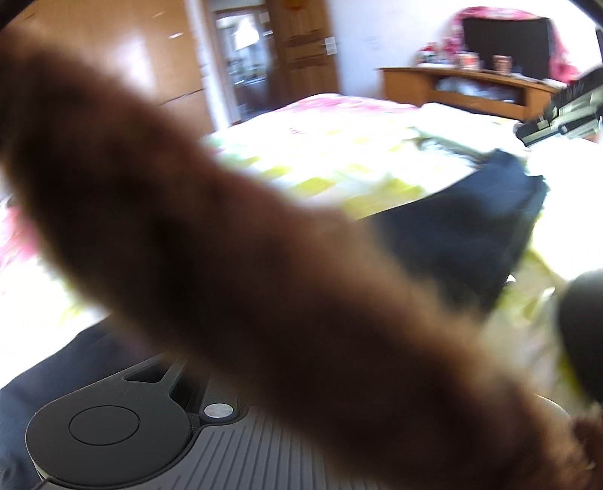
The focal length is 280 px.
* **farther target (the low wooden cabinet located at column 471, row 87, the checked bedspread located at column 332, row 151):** the low wooden cabinet
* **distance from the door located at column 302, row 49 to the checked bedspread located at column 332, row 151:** 2.7 m
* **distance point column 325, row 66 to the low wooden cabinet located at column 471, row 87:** 1.7 m
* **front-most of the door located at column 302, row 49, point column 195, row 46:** point column 195, row 46
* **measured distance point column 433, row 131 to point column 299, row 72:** 2.8 m
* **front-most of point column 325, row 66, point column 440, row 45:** point column 440, row 45
